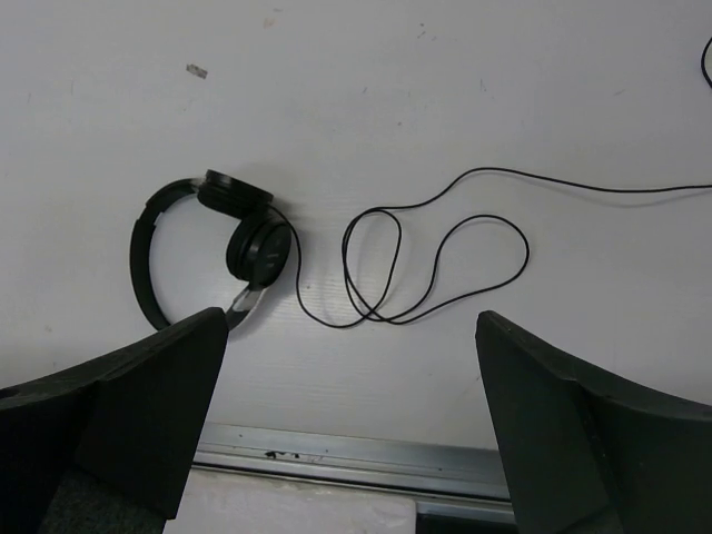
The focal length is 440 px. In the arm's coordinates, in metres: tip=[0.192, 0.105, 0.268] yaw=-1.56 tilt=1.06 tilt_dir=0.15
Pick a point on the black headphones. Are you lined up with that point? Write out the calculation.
Black headphones: at (260, 244)
Where the gripper would land if lowered straight down: (429, 332)
Offset right in the picture ≈ -0.134 m
Offset up in the picture ≈ 0.073 m
Picture right, in the arm's axes = (cos(yaw), sin(yaw)) = (cos(-1.56), sin(-1.56)) = (0.011, -1.000)
Picture up, in the arm's axes = (-sin(yaw), cos(yaw)) = (1.000, 0.011)
Move = offset right × picture right + offset up × picture up = -0.134 × (0.011, -1.000) + 0.073 × (1.000, 0.011) = (0.072, 0.135) m
New position = tip + move = (0.192, 0.105) + (0.072, 0.135) = (0.264, 0.240) m
Length of the move = √(0.072² + 0.135²) = 0.153 m
Lined up (within 0.02 m)? 0.153 ≥ 0.02, so no
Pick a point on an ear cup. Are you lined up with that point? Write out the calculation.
Ear cup: at (224, 194)
Where the gripper would land if lowered straight down: (429, 332)
Offset right in the picture ≈ -0.174 m
Offset up in the picture ≈ 0.122 m
Picture right, in the arm's axes = (cos(yaw), sin(yaw)) = (cos(-1.56), sin(-1.56)) = (0.011, -1.000)
Picture up, in the arm's axes = (-sin(yaw), cos(yaw)) = (1.000, 0.011)
Move = offset right × picture right + offset up × picture up = -0.174 × (0.011, -1.000) + 0.122 × (1.000, 0.011) = (0.120, 0.175) m
New position = tip + move = (0.192, 0.105) + (0.120, 0.175) = (0.312, 0.280) m
Length of the move = √(0.120² + 0.175²) = 0.212 m
Lined up (within 0.02 m)? 0.212 ≥ 0.02, so no
